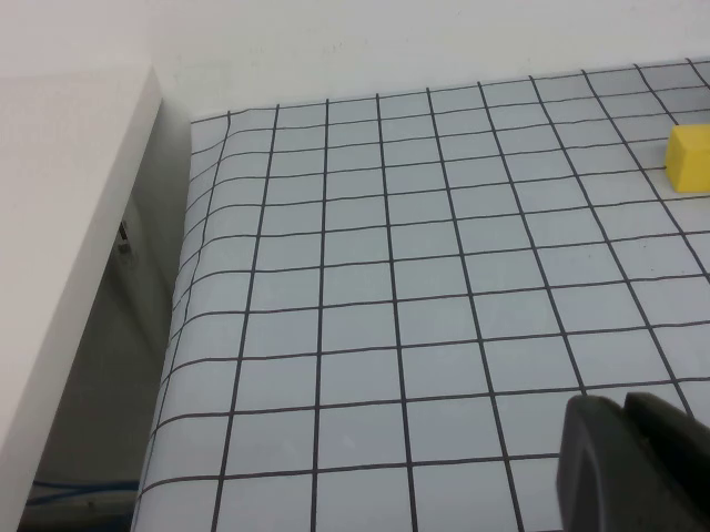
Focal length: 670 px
> I'd like the distance from the camera to the spot at <592, 249>. Tell me briefly.
The depth of the spot at <592, 249> is 49.5 cm.
> I'd like the distance from the camera to the spot at <72, 283>. Tell me briefly.
The depth of the spot at <72, 283> is 46.4 cm.
> I'd like the distance from the camera to the spot at <70, 19>. Tell me briefly.
The depth of the spot at <70, 19> is 67.3 cm.
> I'd like the distance from the camera to the spot at <306, 306>. Tell me briefly.
The depth of the spot at <306, 306> is 48.0 cm.
> I'd like the distance from the camera to the spot at <621, 358>. Tell me briefly.
The depth of the spot at <621, 358> is 41.5 cm.
> I'd like the distance from the camera to the spot at <470, 62>. Tell me briefly.
The depth of the spot at <470, 62> is 70.6 cm.
> What depth would a depth sensor at the camera report for the spot at <549, 175>? Tell me briefly.
The z-distance from the camera to the spot at <549, 175> is 57.4 cm.
